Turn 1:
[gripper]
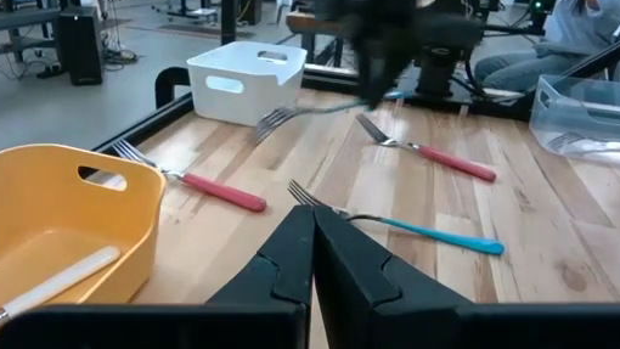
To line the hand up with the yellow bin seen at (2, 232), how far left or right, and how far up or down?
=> To point right at the yellow bin seen at (2, 232), I need to shift 8.8 in to the left and 4.0 in down.
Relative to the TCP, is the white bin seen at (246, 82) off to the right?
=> no
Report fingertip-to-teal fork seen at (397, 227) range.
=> Distance from the fingertips to the teal fork seen at (397, 227): 11.1 in.
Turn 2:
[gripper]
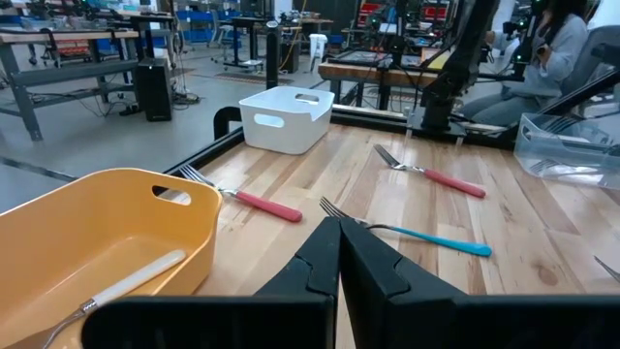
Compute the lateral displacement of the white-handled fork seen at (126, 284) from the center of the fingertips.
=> Measured left/right from the fingertips, the white-handled fork seen at (126, 284) sits 6.8 in to the left.
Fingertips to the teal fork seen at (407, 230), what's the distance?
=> The gap from the gripper tips to the teal fork seen at (407, 230) is around 11.0 in.
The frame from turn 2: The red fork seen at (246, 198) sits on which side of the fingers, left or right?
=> To grasp the red fork seen at (246, 198), the jaws have to slide left.
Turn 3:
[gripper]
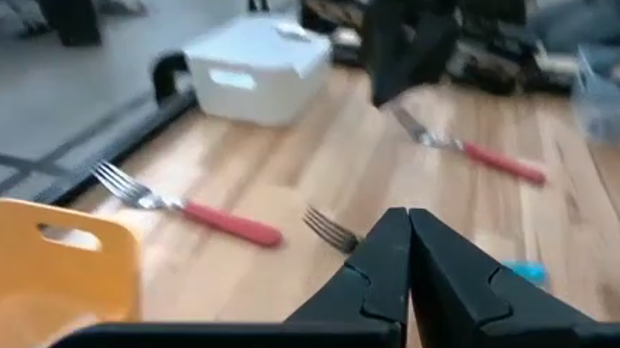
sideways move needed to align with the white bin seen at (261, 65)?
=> The lateral offset of the white bin seen at (261, 65) from the gripper fingertips is 5.2 in to the left.
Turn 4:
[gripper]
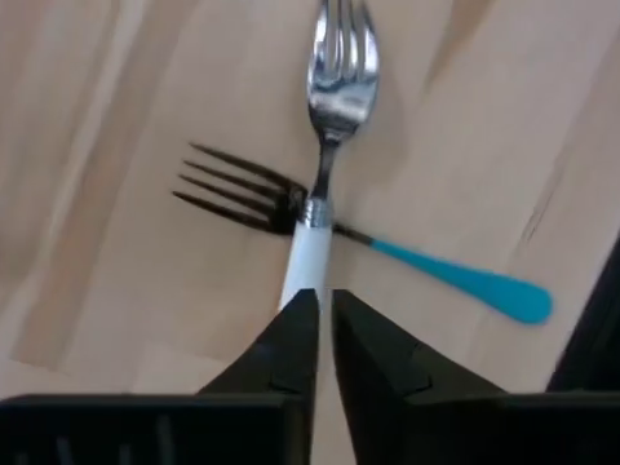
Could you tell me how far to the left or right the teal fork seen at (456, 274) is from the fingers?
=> The off-center distance of the teal fork seen at (456, 274) from the gripper centerline is 2.4 in to the right.
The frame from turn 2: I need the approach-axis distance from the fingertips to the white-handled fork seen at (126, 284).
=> Moving straight along its axis, the tool tip reaches the level of the white-handled fork seen at (126, 284) after 5.0 in.
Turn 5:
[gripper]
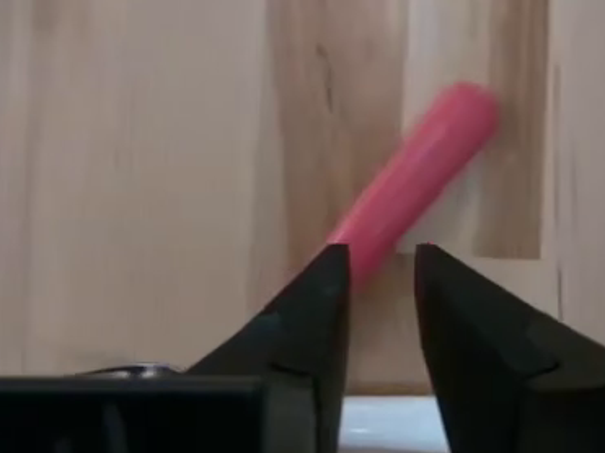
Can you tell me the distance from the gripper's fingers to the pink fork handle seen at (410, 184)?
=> Measured from the fingertips, the pink fork handle seen at (410, 184) is 1.7 in away.
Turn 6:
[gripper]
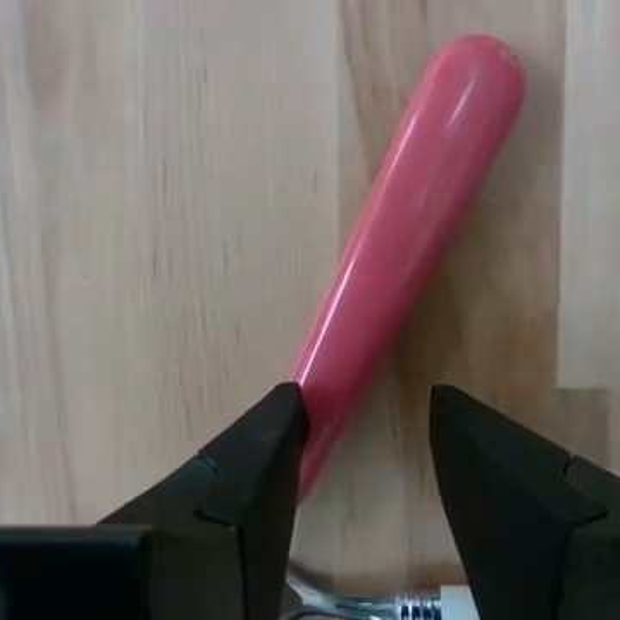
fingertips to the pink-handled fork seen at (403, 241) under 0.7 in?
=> no
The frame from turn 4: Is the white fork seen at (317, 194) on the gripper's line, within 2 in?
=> yes
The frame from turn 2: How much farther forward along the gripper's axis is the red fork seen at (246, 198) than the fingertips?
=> Ignoring sideways offset, the red fork seen at (246, 198) is ahead of the fingertips along the gripper's axis by 11.1 in.
